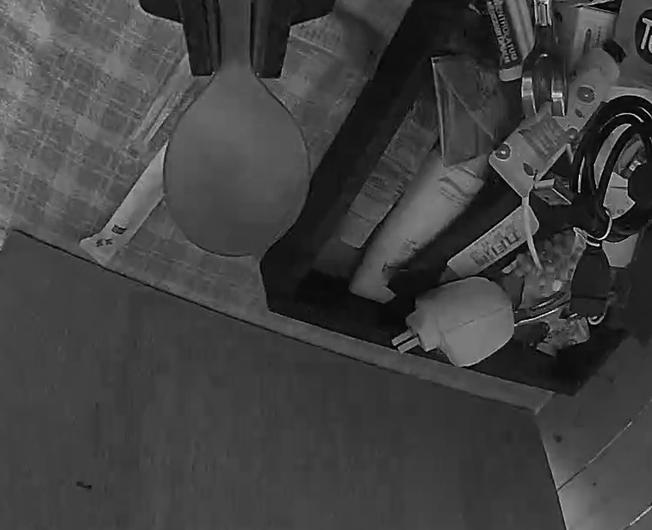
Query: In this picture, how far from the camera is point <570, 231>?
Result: It's 36.4cm away.
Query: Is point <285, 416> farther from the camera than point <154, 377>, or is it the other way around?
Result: Probably point <285, 416>.
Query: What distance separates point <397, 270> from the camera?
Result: Somewhere near 35.0cm.
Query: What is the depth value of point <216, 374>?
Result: Somewhere near 33.7cm.
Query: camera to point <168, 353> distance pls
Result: The depth is 32.3cm.
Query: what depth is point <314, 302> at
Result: That's 33.7cm.
